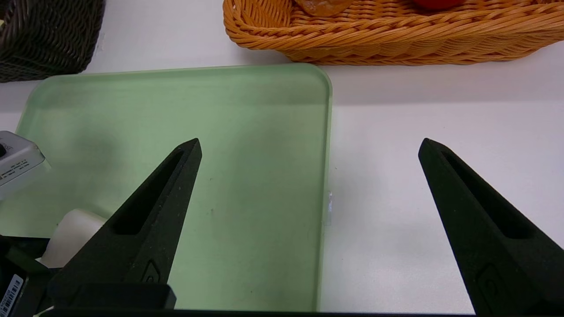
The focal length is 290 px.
Depth estimate for the spot at <417, 114>, please.
The depth is 27.3 cm.
Between the spot at <473, 34> and the spot at <261, 66>, which is at greater depth?
The spot at <261, 66>.
Is it more than 14 cm from the camera to the spot at <46, 51>? Write 1 for yes and 0 for no.
1
How far off is the spot at <375, 131> from whoever took this picture?
I'd say 27.6 cm.
I need the actual distance from the spot at <417, 114> to the spot at <261, 66>, not the on-screen one.
The distance is about 16.8 cm.
How far away from the viewer does the spot at <522, 82> sit?
That's 26.2 cm.
the spot at <201, 134> further than 57 cm from cam
Write 1 for yes and 0 for no.
0
